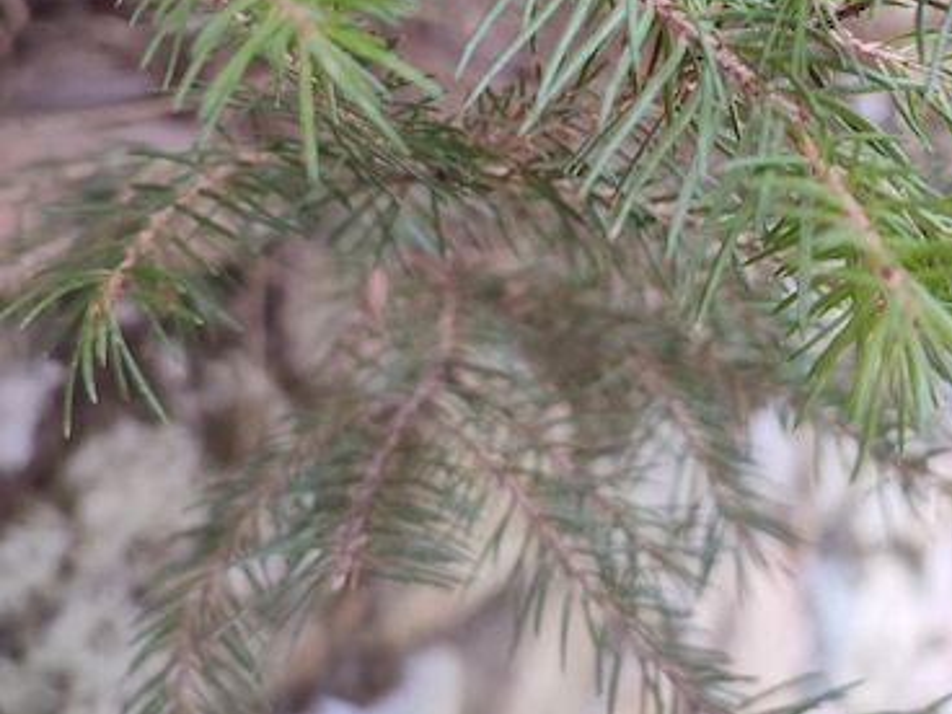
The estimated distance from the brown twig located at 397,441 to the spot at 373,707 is 20.7cm.
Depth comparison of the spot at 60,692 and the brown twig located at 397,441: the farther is the spot at 60,692.
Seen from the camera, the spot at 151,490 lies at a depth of 53.0cm.
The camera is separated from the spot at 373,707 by 58.2cm.
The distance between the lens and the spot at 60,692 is 49.9cm.
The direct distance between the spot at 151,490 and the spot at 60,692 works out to 6.6cm.
